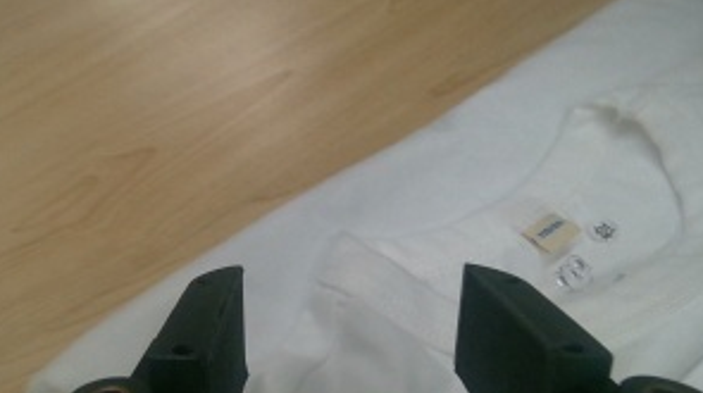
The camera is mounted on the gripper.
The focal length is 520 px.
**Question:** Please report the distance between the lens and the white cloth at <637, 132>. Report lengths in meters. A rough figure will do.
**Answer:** The camera is 0.20 m from the white cloth at <637, 132>.

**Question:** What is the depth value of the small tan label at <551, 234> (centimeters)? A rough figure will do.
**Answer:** Depth: 18 cm.

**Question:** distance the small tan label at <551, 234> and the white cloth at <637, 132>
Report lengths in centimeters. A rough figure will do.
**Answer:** Roughly 7 cm.

